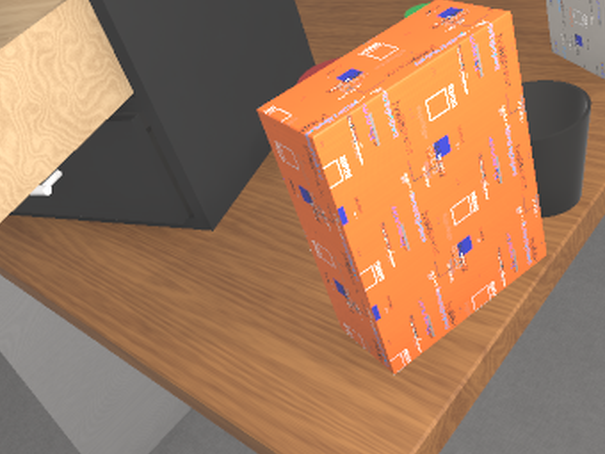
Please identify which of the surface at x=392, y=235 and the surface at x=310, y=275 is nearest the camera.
the surface at x=392, y=235
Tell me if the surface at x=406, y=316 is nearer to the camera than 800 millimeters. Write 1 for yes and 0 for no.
1
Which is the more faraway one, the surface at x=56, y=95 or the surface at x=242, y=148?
the surface at x=242, y=148
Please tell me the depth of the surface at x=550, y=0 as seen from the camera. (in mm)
approx. 745 millimeters
